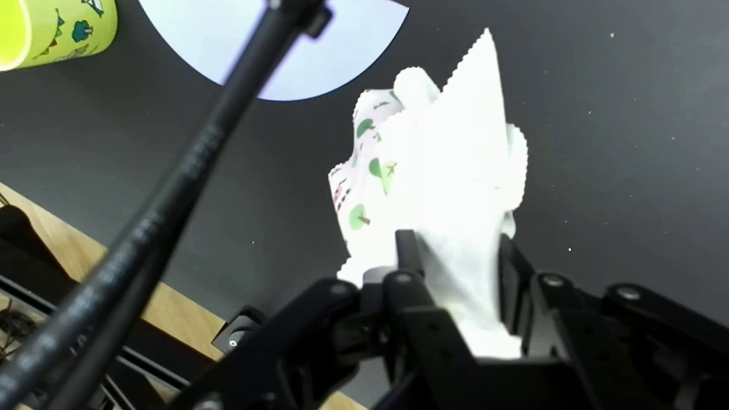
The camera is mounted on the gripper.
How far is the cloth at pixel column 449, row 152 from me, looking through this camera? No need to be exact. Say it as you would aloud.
seventeen centimetres
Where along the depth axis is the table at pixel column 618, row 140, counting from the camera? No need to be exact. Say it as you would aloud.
thirty-eight centimetres
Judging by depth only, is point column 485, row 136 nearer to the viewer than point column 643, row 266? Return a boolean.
true
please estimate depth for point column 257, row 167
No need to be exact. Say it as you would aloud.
forty-six centimetres
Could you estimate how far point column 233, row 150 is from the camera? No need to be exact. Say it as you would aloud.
forty-six centimetres
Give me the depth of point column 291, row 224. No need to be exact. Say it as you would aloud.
forty-eight centimetres
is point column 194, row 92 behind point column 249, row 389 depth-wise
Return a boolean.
true
